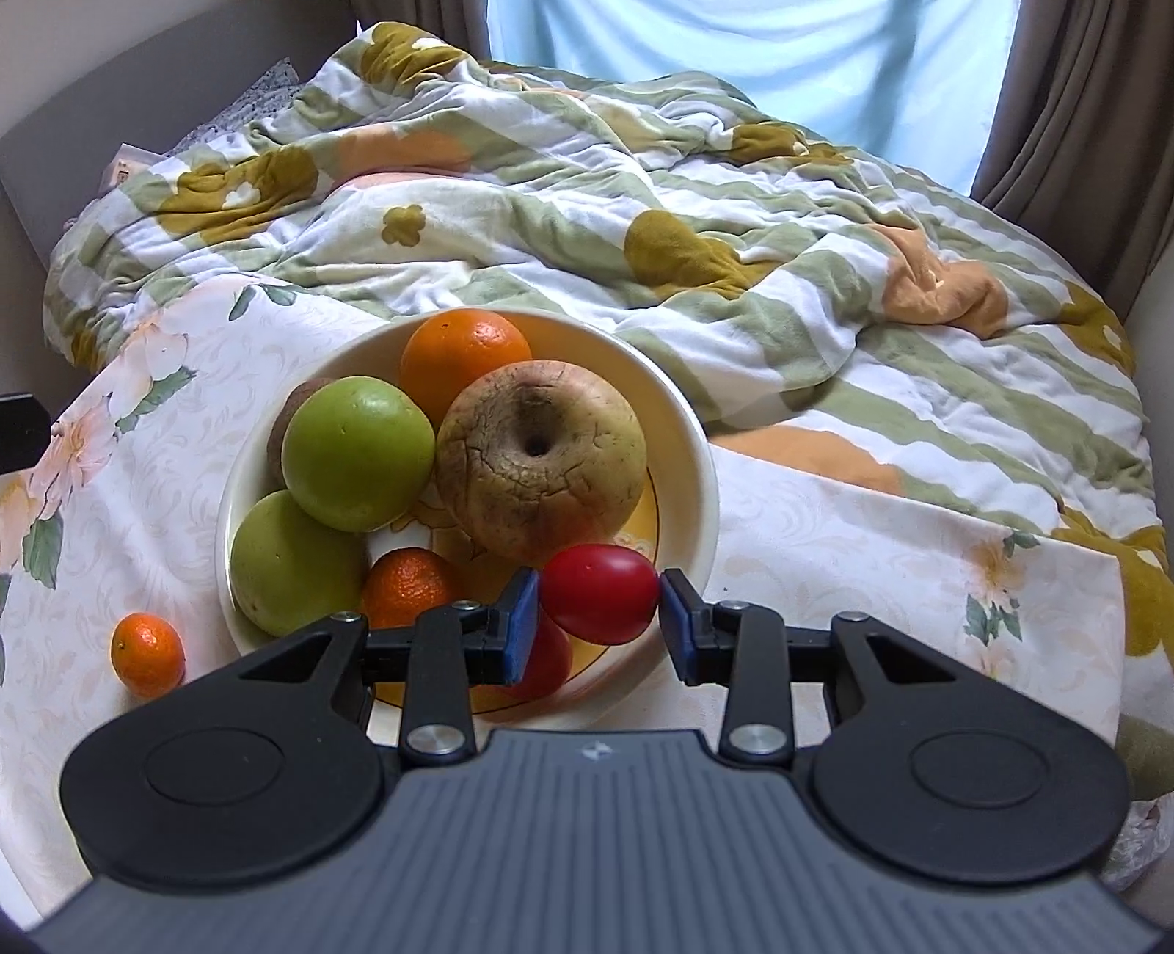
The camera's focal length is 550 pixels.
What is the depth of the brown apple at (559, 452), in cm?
17.7
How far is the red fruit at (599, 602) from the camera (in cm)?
13.8
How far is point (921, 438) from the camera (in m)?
0.46
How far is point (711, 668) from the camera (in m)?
0.10
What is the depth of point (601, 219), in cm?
60.1
